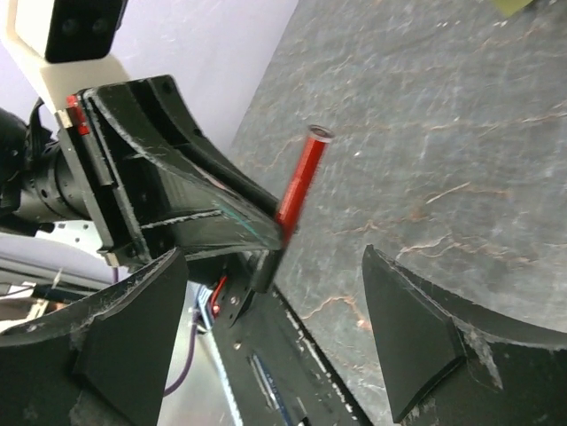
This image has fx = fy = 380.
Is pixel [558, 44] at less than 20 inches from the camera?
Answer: yes
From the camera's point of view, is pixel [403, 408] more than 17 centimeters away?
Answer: no
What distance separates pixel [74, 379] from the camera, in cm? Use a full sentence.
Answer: From the viewpoint of this photo, pixel [74, 379] is 7 centimeters away.
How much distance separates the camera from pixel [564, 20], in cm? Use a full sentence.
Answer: Pixel [564, 20] is at a depth of 24 centimeters.
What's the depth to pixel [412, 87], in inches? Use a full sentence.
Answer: The camera is separated from pixel [412, 87] by 13 inches.
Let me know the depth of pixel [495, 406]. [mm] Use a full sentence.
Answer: Looking through the camera, pixel [495, 406] is about 61 millimeters away.
